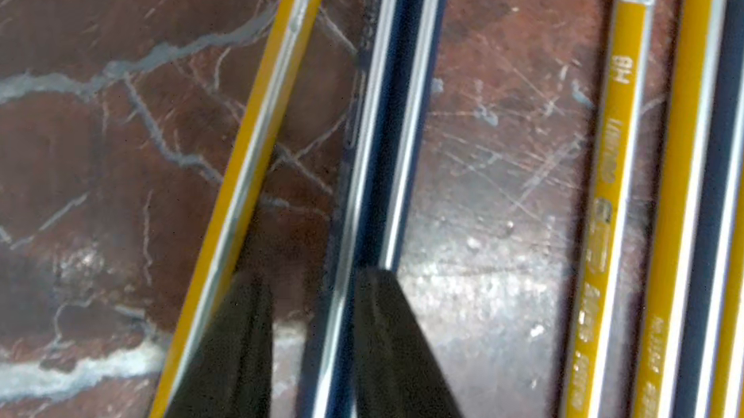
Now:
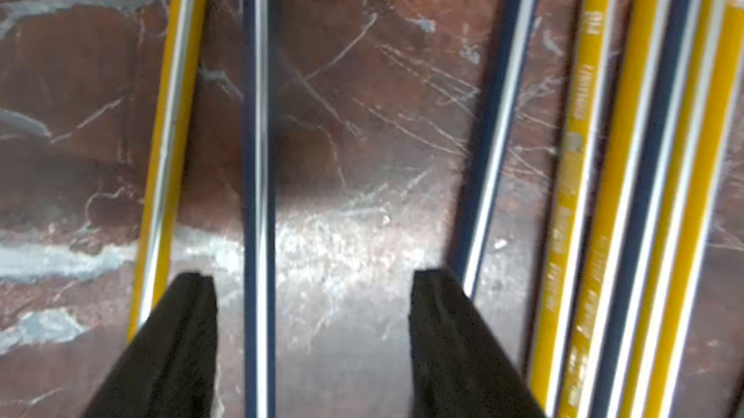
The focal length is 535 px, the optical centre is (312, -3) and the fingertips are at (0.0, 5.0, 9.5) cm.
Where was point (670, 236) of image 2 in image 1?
[741, 313]
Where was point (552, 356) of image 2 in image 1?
out of view
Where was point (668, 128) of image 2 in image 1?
[730, 184]
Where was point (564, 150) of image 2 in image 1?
[591, 220]
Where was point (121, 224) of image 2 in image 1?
[96, 336]
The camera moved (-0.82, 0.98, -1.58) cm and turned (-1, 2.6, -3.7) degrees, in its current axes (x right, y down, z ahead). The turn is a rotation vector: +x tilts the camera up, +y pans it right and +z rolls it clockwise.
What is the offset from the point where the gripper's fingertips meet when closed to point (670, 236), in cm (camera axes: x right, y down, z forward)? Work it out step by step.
In image 1: (741, 313)
Lens distortion: small
Corrected for the turn = (741, 313) rotated by (1, -2.6, 3.7) degrees = (679, 315)
Disparity in y = 315 - 236 = 79 px
Pixels from centre = 315 - (-3) = 318 px
Depth = (focal length * move down - pixels from centre * move ahead) / disparity = (535 * 0.98 - 318 * (-1.58)) / 79 = (524.3 - (-502.44)) / 79 = 1026.74 / 79 = 13.0 cm
Right of the camera: about 8.7 cm
Down from the camera: about 5.5 cm
Offset = (right, down, depth) - fingertips = (8.7, 5.5, 13.0) - (0.0, 5.0, 9.5) = (8.7, 0.5, 3.5) cm
Would closing now pinch that exact spot? no
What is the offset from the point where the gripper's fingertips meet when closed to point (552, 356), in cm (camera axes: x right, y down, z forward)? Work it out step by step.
In image 1: out of view, so can't triangulate
Depth: about 13.3 cm
Right of the camera: about 6.0 cm
Down from the camera: about 8.4 cm
Offset = (right, down, depth) - fingertips = (6.0, 8.4, 13.3) - (0.0, 5.0, 9.5) = (6.0, 3.4, 3.8) cm
Would closing now pinch that exact spot? no
